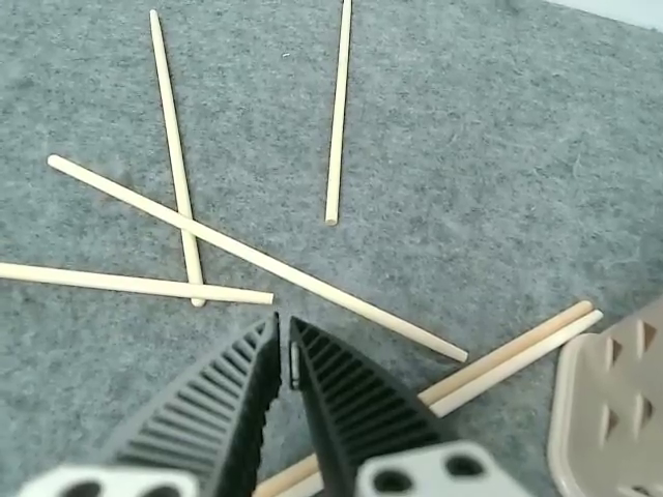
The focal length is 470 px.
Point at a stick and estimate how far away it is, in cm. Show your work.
Location: (122, 194)
Endpoints: (48, 158), (466, 357)
Apparent size = √((466 − 48)² + (357 − 158)²) = 463 px
Actual size ≈ 20.5 cm
Depth = focal length × actual size ÷ apparent size = 470 × 20.5 ÷ 463 = 20.8 cm
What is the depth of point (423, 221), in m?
0.23
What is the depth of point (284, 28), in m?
0.28
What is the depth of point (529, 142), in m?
0.27
